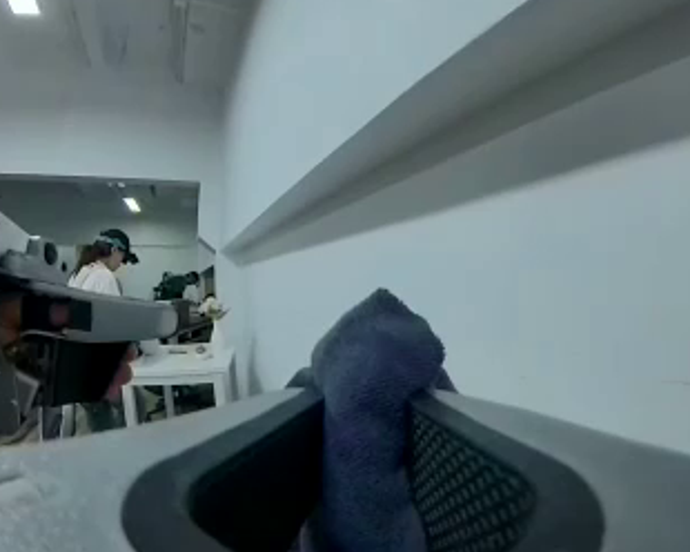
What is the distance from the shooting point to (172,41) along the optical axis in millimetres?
2173

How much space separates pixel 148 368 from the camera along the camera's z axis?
162.0cm

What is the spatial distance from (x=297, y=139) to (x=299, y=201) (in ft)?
0.897

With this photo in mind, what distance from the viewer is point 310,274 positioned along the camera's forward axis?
128.5 cm

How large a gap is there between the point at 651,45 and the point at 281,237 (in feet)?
4.934

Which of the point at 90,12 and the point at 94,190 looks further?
the point at 94,190

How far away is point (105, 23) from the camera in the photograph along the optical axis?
1814mm

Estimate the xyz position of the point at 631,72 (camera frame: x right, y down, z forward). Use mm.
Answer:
(350, -241, 281)

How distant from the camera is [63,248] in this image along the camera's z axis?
442.2 centimetres

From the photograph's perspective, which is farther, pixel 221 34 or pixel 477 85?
pixel 221 34

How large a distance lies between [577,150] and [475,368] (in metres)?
0.402

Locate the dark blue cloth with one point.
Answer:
(366, 513)

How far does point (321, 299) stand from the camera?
47.04 inches

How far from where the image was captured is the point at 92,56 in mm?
2122

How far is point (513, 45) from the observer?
1.065ft

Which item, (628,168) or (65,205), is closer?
(628,168)

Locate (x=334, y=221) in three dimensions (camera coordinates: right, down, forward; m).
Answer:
(-0.033, -0.174, 1.067)

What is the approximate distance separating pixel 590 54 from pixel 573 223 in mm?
236
